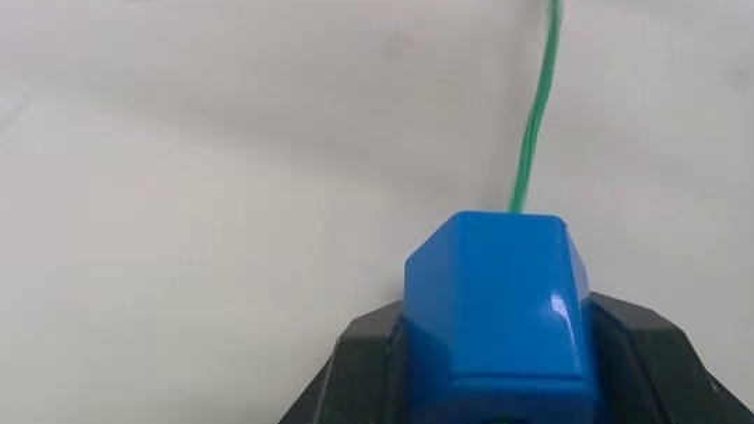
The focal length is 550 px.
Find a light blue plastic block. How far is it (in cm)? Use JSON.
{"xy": [495, 286], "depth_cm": 8.3}
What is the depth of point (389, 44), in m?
0.14
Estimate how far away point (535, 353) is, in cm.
7.6
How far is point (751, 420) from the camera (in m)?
0.06
